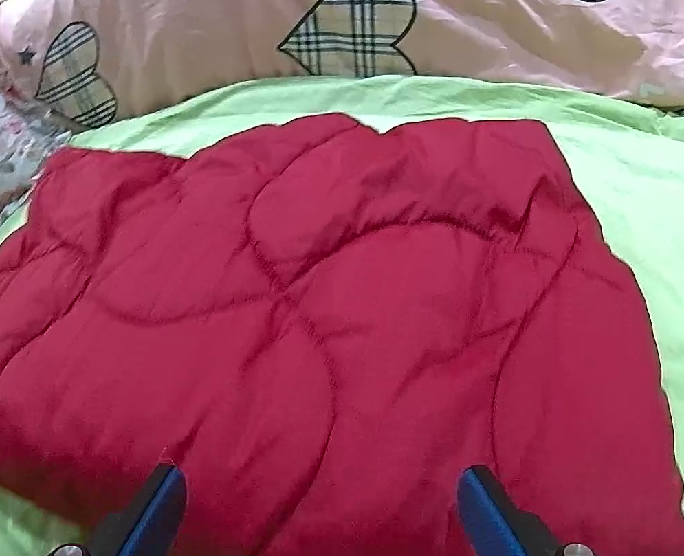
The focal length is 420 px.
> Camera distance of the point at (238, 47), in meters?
0.532
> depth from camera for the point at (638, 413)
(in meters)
0.121
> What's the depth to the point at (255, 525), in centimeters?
12.2
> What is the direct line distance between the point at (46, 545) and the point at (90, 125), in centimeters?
69.6
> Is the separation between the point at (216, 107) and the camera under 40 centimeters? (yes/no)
no
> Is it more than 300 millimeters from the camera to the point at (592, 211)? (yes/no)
no
